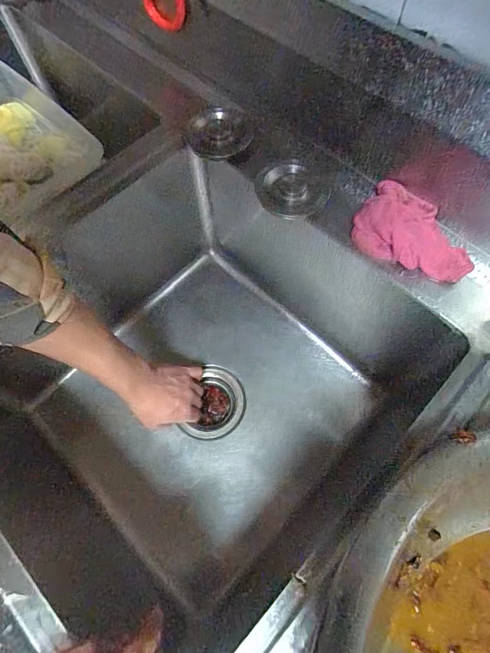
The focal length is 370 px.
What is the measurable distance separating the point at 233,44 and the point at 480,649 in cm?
67.8

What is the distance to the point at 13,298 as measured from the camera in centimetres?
30.1

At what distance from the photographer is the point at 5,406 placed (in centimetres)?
50.6

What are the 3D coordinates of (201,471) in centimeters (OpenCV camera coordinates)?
(-6.3, 20.8, 53.8)

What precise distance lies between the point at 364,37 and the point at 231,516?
0.57 meters

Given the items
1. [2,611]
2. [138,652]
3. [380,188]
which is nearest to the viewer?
[138,652]

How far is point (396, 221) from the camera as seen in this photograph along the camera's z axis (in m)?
0.37

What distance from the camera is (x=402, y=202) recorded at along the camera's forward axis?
0.37 m

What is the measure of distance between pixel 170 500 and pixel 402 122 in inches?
20.94

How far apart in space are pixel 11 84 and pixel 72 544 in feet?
2.39

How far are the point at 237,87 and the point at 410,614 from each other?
1.994ft

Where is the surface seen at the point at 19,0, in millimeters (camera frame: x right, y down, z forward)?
(-364, -526, 602)

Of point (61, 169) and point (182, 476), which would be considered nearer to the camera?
point (182, 476)

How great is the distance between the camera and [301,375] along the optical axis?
592 mm

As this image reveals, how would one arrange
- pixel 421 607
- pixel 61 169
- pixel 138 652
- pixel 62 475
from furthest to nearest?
pixel 61 169 > pixel 62 475 > pixel 421 607 > pixel 138 652

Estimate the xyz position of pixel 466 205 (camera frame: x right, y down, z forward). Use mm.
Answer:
(219, -120, 369)

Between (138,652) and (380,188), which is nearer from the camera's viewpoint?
(138,652)

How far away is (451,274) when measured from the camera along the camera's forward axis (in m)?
0.39

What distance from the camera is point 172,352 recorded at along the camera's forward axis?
61.4 centimetres

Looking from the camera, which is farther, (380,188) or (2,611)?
(380,188)

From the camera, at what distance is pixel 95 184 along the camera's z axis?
0.45 meters

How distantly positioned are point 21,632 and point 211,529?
26.1 cm

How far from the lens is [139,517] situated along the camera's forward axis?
1.647ft
